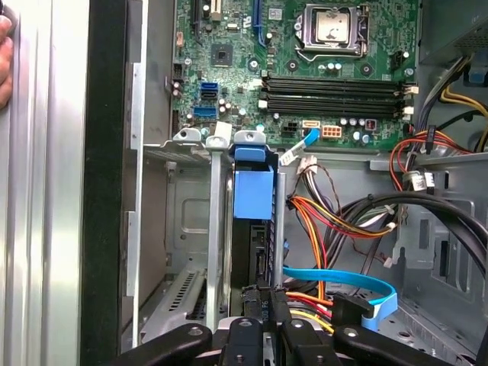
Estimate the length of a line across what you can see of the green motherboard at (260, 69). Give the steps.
Real size ≈ 24.9 cm
Edge pixels: (173, 67), (415, 75)
Apparent size = sqrt((415 - 173)^2 + (75 - 67)^2) = 242 px
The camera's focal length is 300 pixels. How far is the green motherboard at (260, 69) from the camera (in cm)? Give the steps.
Distance from the camera = focal length * real size / apparent size = 300 * 24.9 / 242 = 30.9 cm
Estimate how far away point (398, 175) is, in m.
0.306
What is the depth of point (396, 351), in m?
0.096
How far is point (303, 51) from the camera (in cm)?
30.7
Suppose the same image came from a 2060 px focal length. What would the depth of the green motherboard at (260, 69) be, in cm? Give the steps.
Distance from the camera = focal length * real size / apparent size = 2060 * 24.9 / 242 = 212.0 cm
